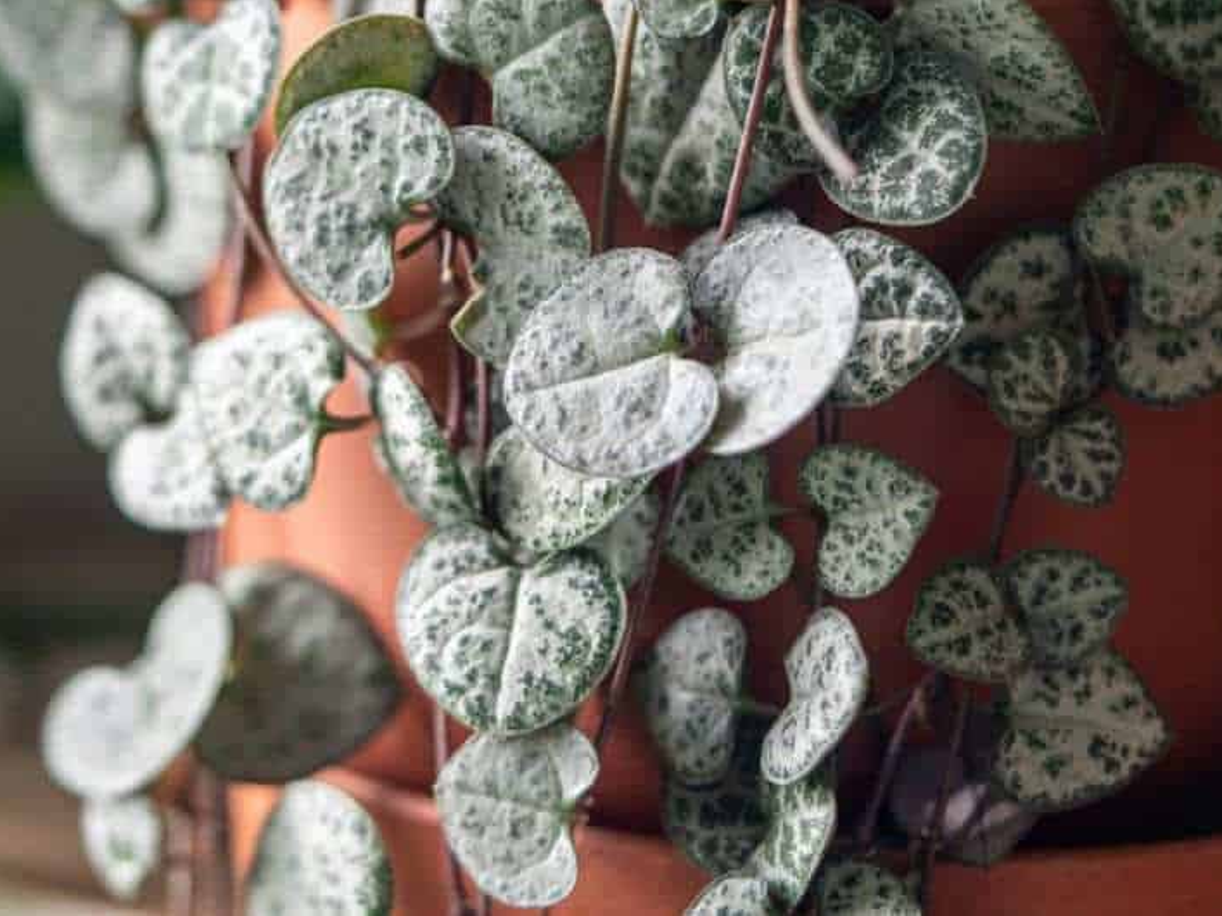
The camera depth at the heart-shaped leaf seen at x=510, y=234 is 26.9 cm.
In the real scene, the string of hearts plant seen at x=612, y=327 and the heart-shaped leaf seen at x=510, y=234 are separated by 1.6 cm, point to point.
